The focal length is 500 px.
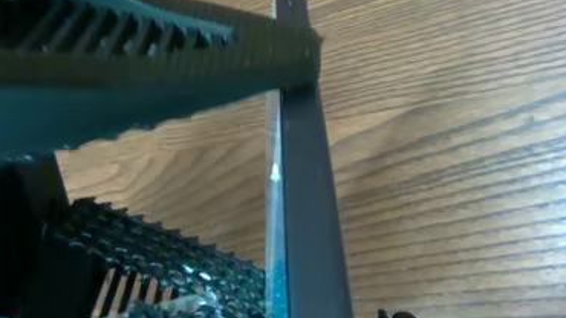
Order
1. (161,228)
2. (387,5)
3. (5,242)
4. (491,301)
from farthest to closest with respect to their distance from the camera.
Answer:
1. (387,5)
2. (491,301)
3. (161,228)
4. (5,242)

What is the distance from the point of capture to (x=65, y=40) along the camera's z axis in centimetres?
9.2

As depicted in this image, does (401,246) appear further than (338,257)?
Yes

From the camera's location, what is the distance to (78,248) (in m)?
0.15

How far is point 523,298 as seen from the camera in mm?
236

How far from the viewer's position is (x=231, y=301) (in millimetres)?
141

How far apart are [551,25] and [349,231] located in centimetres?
15.7

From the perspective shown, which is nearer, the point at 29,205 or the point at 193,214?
the point at 29,205

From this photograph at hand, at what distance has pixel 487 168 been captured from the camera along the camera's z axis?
0.853ft

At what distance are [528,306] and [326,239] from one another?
0.21m

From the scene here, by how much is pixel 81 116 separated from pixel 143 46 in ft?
0.08

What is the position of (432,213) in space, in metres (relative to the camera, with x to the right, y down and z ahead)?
(0.081, 0.030, 0.270)

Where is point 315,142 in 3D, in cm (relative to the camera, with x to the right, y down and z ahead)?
(0.6, -0.3, 8.3)

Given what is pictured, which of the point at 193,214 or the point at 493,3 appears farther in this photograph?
the point at 193,214

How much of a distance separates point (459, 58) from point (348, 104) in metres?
0.07

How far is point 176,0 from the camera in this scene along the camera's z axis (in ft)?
0.33

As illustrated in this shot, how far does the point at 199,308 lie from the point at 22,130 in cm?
8.0

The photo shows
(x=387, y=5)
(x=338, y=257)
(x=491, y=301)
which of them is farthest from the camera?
(x=387, y=5)

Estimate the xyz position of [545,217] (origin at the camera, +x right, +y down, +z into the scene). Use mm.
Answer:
(127, 29, 239)

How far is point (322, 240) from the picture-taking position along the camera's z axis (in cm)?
7.0

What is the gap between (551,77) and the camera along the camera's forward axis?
25.4 cm

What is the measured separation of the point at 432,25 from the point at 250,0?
0.511 ft

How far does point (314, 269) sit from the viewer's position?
0.07 meters
